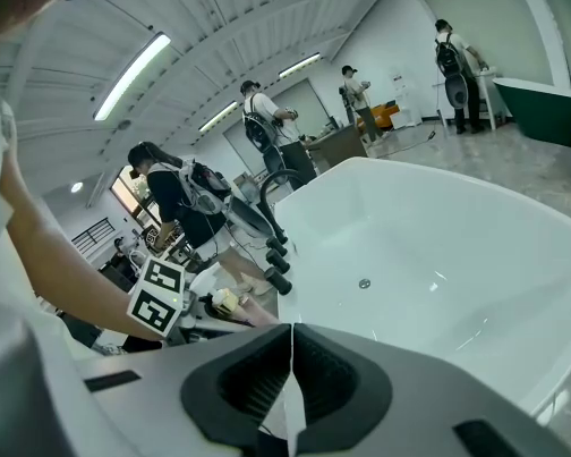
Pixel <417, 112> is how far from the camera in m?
Maybe 2.62 m.
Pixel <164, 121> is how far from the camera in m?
Maybe 2.87 m.
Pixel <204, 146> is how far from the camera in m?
Maybe 4.46 m.
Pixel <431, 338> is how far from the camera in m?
Maybe 0.46 m.
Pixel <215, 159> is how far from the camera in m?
Maybe 4.58 m.
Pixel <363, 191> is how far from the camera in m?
Maybe 1.19 m.
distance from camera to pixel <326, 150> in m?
Somewhere near 1.75 m.
